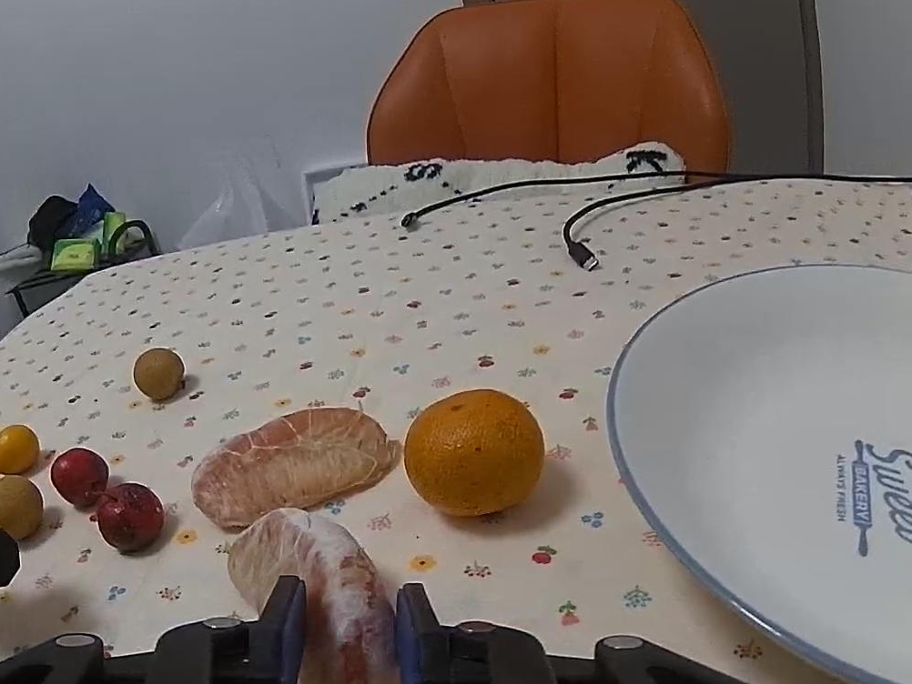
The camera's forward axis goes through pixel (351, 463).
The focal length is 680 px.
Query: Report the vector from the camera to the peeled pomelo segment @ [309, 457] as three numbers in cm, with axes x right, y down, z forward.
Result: (-1.7, 0.9, 24.3)
